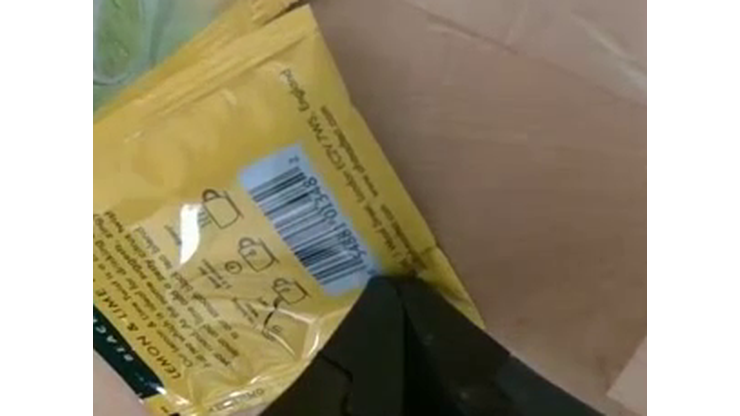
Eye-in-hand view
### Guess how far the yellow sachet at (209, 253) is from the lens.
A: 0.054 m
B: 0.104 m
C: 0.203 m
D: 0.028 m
B: 0.104 m

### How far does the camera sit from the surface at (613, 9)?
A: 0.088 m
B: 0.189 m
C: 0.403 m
A: 0.088 m

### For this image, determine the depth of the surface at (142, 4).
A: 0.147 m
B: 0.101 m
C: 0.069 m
B: 0.101 m

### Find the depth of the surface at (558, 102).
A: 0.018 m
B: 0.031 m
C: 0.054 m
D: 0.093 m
D: 0.093 m

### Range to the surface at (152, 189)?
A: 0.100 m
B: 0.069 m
A: 0.100 m

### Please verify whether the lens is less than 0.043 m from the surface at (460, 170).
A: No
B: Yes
A: No

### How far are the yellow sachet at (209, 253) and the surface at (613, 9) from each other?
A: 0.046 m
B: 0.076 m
B: 0.076 m

